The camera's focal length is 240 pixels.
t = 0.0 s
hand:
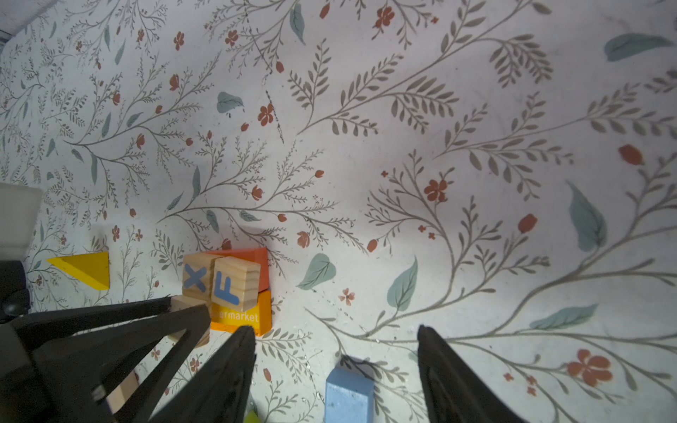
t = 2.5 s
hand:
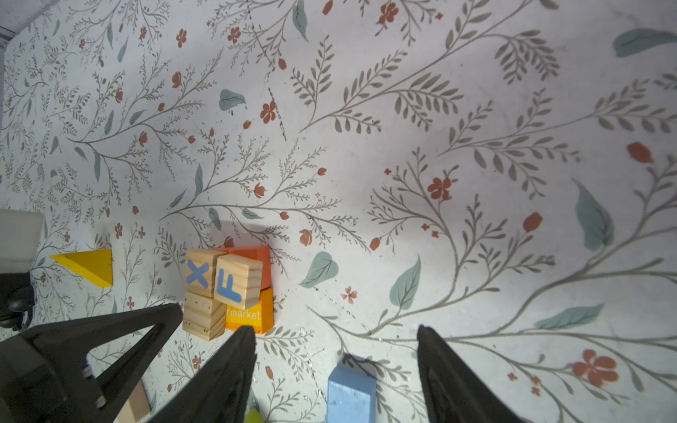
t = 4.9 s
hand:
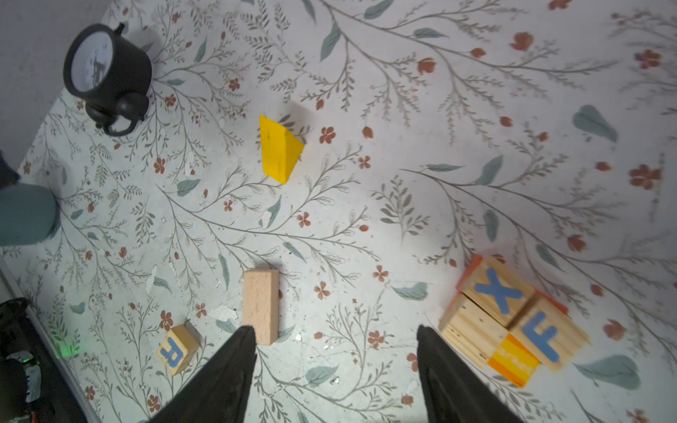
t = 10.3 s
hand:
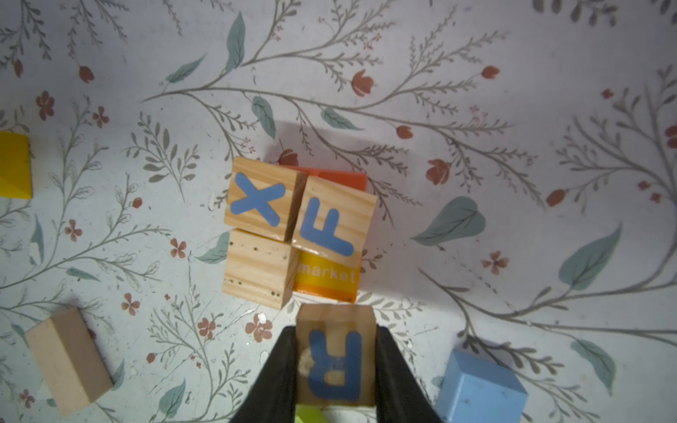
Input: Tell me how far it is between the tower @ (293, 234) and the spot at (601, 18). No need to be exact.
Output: Somewhere around 0.16 meters.
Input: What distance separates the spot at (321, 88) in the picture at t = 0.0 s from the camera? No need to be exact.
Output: Close to 0.18 meters.
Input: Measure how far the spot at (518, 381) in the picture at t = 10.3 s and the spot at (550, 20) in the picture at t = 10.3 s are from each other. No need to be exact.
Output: Just about 0.15 meters.
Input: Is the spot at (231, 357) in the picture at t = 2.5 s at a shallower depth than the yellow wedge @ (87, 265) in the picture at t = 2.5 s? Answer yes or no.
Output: yes
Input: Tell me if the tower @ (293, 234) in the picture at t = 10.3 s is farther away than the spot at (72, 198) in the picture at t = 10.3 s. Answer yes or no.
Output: no
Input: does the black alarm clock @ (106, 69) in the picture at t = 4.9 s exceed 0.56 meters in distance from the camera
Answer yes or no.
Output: no
